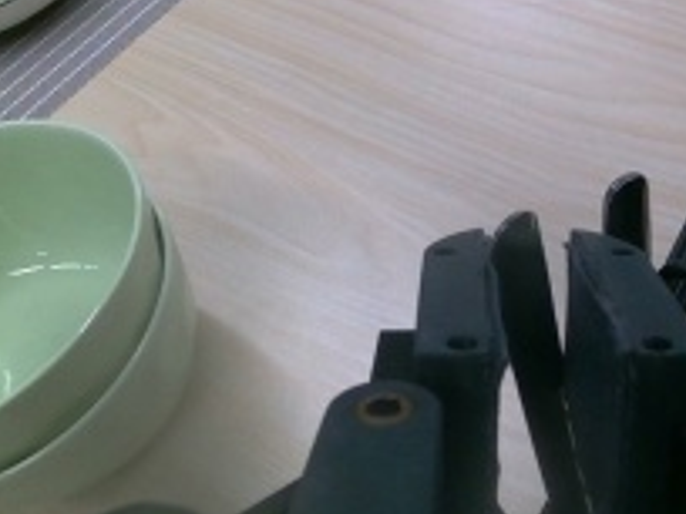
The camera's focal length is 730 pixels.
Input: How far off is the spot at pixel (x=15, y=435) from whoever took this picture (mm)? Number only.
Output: 205
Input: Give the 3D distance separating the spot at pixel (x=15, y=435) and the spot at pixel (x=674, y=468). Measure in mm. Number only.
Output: 179
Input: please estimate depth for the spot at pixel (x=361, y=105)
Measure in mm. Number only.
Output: 347
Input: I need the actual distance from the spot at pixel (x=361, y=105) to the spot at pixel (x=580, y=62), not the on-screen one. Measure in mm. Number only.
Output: 105
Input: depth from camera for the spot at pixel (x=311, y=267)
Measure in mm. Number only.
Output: 304
